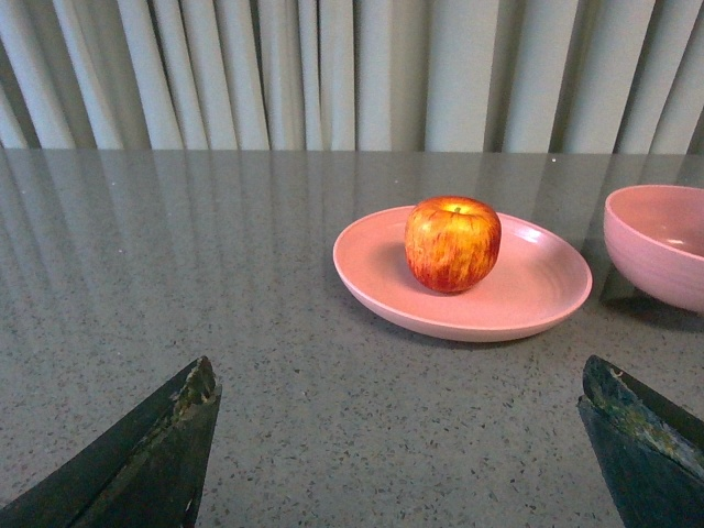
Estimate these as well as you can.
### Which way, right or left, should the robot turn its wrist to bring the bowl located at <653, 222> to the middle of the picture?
right

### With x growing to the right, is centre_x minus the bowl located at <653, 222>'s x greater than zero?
no

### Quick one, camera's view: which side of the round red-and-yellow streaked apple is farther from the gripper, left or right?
right

